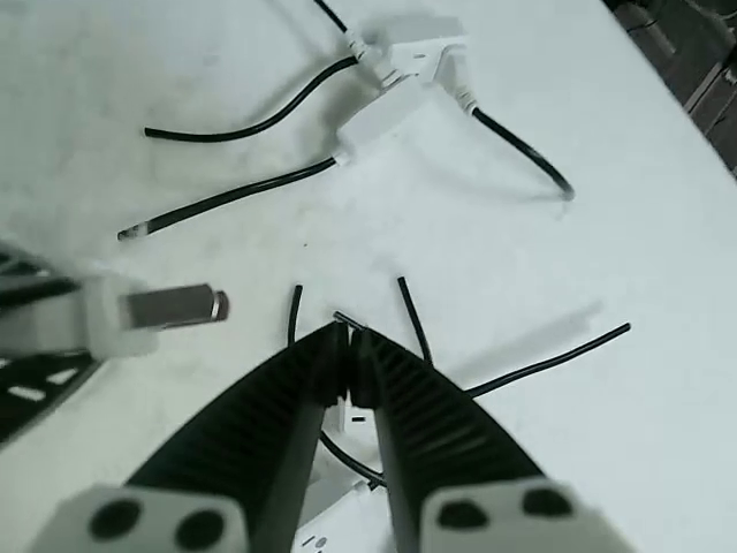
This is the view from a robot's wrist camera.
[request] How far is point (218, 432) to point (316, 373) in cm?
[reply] 2.4 cm
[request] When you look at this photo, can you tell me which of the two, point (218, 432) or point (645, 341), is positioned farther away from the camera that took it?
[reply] point (645, 341)
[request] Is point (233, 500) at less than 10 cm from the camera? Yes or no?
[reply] yes
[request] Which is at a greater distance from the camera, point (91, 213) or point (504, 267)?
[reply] point (504, 267)
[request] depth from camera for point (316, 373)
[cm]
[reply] 10.9 cm
